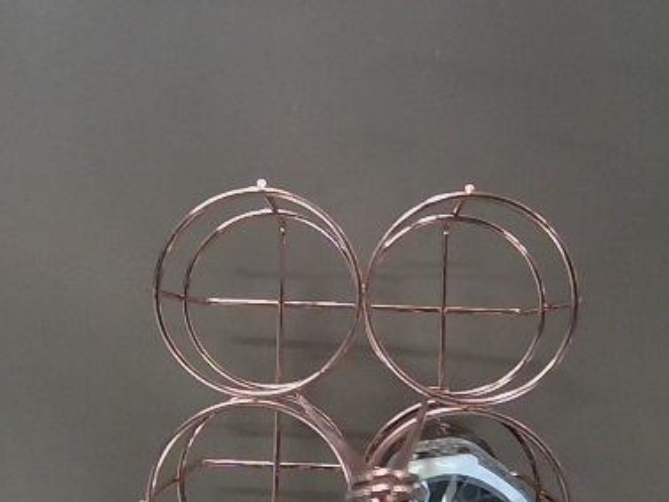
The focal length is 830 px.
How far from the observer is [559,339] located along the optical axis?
18.86 inches

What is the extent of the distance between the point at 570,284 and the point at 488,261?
0.160 feet

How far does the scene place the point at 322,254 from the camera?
484 millimetres

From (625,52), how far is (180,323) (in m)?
0.308

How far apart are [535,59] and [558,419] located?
21.2 centimetres

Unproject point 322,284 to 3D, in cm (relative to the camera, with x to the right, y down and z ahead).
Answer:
(-0.7, 2.0, 48.1)

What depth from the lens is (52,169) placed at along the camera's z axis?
0.487 m

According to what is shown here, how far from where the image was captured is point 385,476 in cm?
30.0

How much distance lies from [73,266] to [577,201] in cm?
29.7

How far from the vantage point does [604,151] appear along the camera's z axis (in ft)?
1.631

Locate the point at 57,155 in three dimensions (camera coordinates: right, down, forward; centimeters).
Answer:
(-16.3, -5.6, 48.8)

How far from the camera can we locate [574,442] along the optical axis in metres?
0.470

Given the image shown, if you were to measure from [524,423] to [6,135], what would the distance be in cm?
34.6

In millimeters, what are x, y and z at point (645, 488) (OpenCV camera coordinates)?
(177, 135, 466)

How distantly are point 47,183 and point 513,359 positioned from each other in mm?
291

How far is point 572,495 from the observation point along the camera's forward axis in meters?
0.465

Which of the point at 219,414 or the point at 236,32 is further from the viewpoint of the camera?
the point at 236,32

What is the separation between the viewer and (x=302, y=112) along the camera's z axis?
496 mm

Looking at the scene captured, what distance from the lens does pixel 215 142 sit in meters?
0.492

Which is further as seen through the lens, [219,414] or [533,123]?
[533,123]
